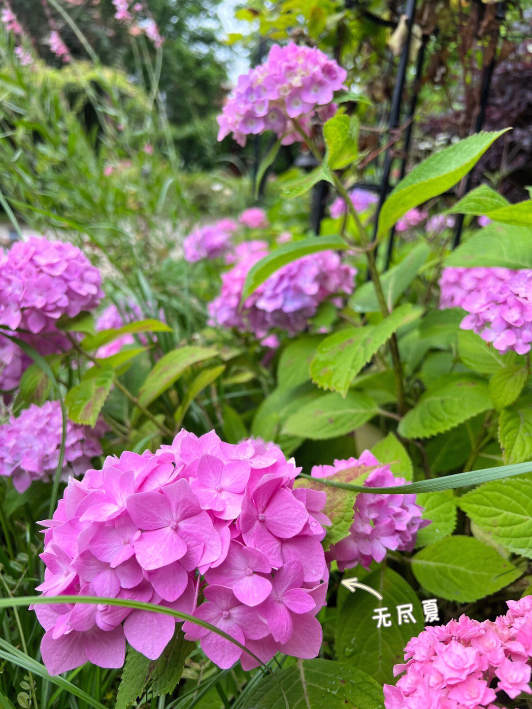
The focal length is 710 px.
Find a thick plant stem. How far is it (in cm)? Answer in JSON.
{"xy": [370, 263], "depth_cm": 63.6}
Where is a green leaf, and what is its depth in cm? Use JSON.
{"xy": [433, 177], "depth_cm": 53.0}
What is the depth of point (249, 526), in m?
0.386
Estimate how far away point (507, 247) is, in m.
0.575
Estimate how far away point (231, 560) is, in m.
0.380
